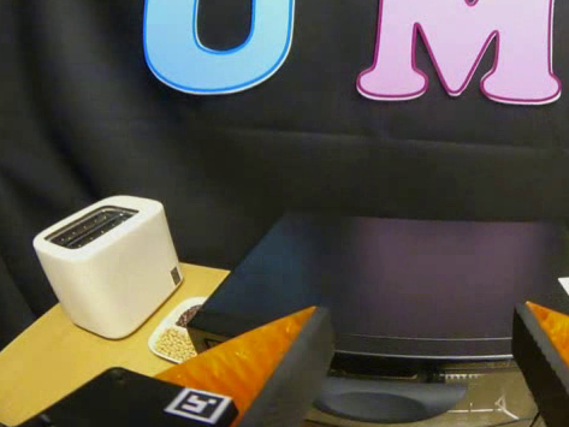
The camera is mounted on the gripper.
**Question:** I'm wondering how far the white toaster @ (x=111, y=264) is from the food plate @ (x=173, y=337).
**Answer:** 135 mm.

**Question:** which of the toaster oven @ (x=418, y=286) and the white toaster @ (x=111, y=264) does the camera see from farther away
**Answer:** The white toaster.

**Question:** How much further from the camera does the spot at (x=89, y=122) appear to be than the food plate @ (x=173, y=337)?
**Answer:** 225 mm.

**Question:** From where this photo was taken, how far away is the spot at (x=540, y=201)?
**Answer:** 635 mm.

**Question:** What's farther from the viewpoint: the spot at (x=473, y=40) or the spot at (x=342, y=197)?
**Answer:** The spot at (x=342, y=197).

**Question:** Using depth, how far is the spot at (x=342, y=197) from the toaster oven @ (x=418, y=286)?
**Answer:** 411 mm.

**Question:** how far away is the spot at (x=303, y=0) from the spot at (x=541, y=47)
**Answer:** 435 mm.

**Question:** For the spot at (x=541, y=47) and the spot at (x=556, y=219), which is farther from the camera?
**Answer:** The spot at (x=556, y=219).

